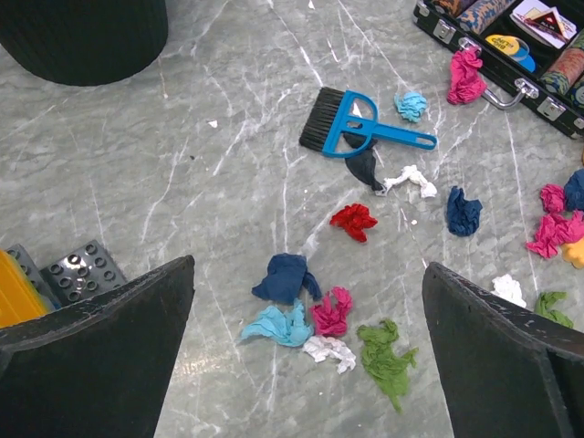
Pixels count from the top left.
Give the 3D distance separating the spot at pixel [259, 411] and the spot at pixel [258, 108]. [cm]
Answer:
33.4 cm
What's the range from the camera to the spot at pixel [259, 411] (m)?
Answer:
0.349 m
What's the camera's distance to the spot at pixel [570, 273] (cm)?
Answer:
42.9 cm
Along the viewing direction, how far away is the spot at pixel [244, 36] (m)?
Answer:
0.532 m
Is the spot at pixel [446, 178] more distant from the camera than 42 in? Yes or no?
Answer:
no
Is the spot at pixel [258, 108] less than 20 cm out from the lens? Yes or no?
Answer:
no
